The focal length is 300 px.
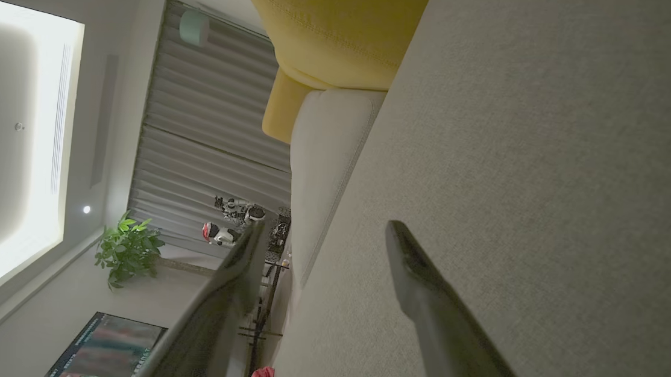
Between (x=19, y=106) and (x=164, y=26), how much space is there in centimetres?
177.7

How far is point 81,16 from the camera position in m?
2.592

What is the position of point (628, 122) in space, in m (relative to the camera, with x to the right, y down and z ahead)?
(0.128, -0.029, 0.132)

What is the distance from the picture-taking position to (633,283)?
0.113 metres

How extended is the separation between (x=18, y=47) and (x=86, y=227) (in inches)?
93.57

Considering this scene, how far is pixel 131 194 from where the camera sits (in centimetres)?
384.7

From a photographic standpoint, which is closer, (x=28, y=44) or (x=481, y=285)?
(x=481, y=285)

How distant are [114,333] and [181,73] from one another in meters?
2.873

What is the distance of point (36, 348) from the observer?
2.177 metres

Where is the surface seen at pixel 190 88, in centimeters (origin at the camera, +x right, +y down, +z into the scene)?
(-175.3, -120.3, 356.9)

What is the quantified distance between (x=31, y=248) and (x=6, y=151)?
3.828 feet

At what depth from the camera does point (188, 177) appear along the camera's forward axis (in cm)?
387.2

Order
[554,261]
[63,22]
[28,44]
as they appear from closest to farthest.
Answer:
[554,261]
[28,44]
[63,22]

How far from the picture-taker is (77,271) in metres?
3.074

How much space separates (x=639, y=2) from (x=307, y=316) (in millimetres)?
450

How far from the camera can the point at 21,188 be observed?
2.392 meters

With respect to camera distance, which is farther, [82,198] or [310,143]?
[82,198]

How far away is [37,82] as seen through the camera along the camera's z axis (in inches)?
87.09

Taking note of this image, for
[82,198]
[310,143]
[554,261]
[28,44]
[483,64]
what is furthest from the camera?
[82,198]

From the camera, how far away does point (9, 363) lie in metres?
1.993

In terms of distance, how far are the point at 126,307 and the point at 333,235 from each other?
3.441 metres

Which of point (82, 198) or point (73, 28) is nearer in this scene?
point (73, 28)

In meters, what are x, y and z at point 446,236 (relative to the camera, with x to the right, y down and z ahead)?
(0.077, 0.034, 0.208)
